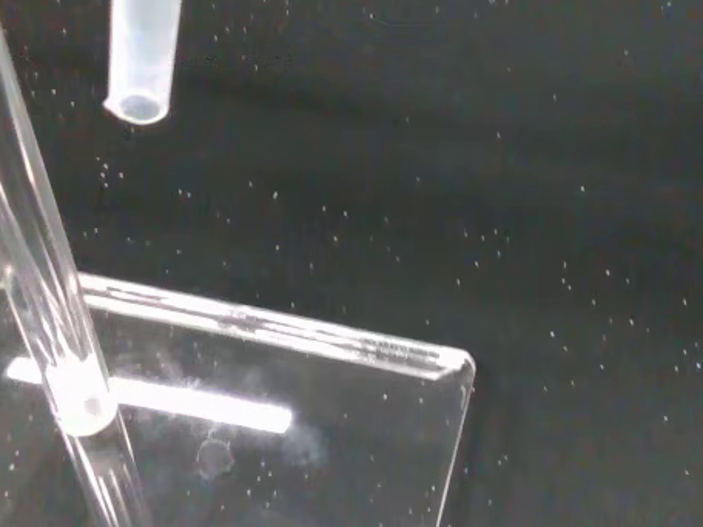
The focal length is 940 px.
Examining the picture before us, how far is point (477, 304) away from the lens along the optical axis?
292 mm

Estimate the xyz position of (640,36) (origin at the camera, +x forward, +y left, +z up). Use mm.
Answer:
(401, -123, 97)

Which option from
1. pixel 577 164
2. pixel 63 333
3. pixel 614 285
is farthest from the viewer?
pixel 577 164

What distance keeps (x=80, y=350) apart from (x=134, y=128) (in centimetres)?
13.6

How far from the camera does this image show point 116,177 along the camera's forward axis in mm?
337

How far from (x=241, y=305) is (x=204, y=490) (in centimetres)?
6.3

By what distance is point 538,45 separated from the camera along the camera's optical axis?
396 millimetres

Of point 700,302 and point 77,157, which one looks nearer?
point 700,302

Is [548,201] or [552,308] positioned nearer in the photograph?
[552,308]

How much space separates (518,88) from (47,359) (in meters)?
0.218

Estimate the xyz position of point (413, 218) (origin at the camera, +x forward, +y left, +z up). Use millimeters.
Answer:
(321, -21, 16)

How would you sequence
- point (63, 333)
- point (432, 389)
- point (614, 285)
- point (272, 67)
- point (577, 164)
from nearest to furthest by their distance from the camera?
point (63, 333) → point (432, 389) → point (614, 285) → point (577, 164) → point (272, 67)

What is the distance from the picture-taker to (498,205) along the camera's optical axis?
325mm

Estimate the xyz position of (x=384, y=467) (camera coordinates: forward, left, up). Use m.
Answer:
(0.248, -0.009, -0.054)

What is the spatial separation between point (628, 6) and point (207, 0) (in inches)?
7.31

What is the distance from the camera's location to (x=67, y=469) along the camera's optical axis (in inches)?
9.84

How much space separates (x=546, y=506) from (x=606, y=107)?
18.2 cm

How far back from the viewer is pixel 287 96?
0.372 metres

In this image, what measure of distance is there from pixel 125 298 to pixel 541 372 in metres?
0.127

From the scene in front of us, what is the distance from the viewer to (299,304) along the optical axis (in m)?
0.293

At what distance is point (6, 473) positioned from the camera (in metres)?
0.249

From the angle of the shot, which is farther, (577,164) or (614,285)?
(577,164)

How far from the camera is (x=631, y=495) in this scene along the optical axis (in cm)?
24.4
